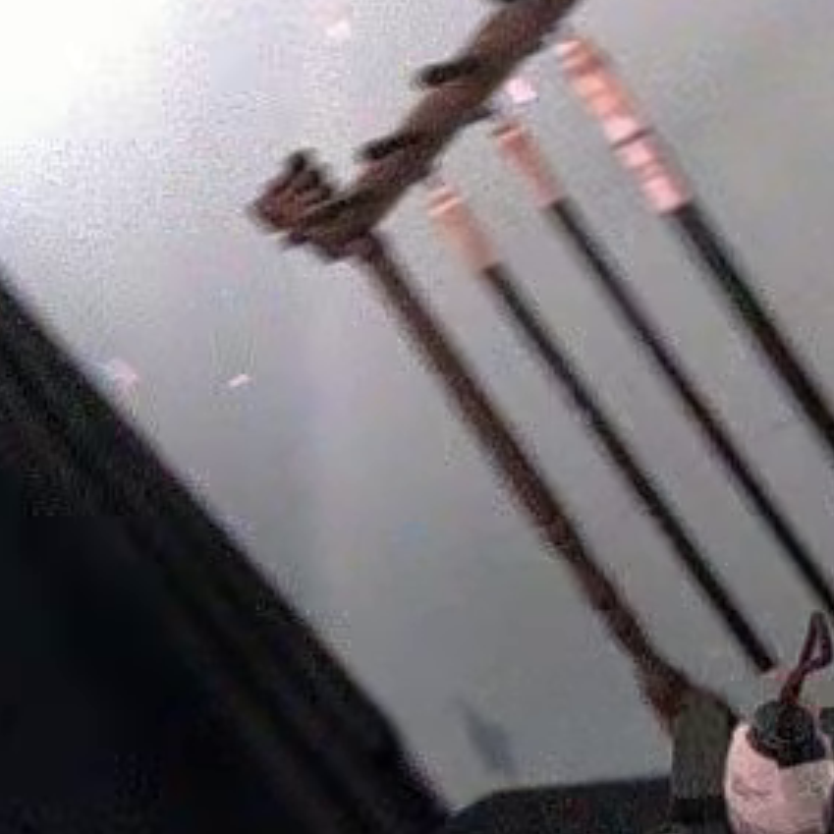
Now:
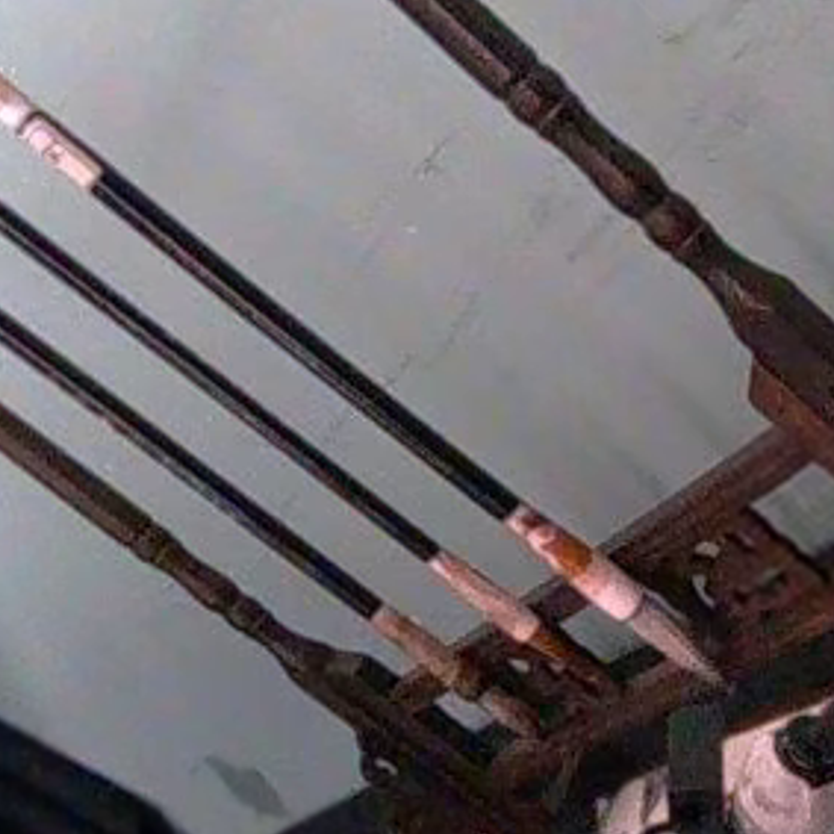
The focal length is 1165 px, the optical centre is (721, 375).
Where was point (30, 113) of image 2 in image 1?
[643, 130]
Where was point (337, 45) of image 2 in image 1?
out of view
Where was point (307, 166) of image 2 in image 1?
[788, 207]
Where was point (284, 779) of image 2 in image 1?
[524, 744]
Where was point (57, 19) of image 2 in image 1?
[600, 18]
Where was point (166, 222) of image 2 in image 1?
[727, 260]
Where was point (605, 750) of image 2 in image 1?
out of view
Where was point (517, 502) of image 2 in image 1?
out of view
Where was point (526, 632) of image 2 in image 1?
out of view
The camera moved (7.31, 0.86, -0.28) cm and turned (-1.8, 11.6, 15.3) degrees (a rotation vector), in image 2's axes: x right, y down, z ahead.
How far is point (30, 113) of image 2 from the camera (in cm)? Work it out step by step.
Same point in image 1: (643, 130)
Lens distortion: small
Corrected for the turn = (643, 130) rotated by (1.8, -11.6, -15.3) degrees = (330, 144)
Shift in x = 330 - 30 = 300 px
Pixels from centre = 330 - 721 = -391 px
Depth = (focal length * move right - pixels from centre * move ahead) / shift = (1165 * 7.31 - (-391) * (-0.28)) / 300 = (8516.15 - 109.48) / 300 = 8406.67 / 300 = 28.0 cm
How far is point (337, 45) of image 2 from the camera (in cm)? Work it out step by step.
Same point in image 1: out of view, so can't triangulate
Depth ≈ 39.5 cm
